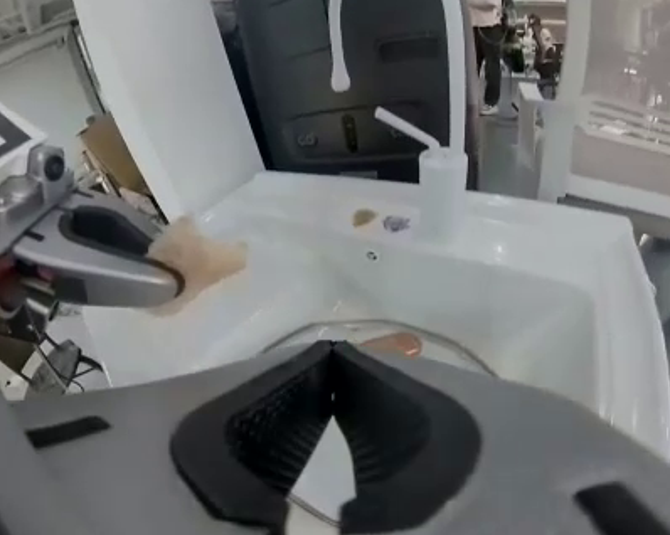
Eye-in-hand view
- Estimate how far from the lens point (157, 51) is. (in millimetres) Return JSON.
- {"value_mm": 313}
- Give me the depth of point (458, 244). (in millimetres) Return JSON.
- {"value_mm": 315}
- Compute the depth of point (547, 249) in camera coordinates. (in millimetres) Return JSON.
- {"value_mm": 266}
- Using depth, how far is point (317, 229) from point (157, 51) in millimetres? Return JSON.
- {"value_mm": 470}
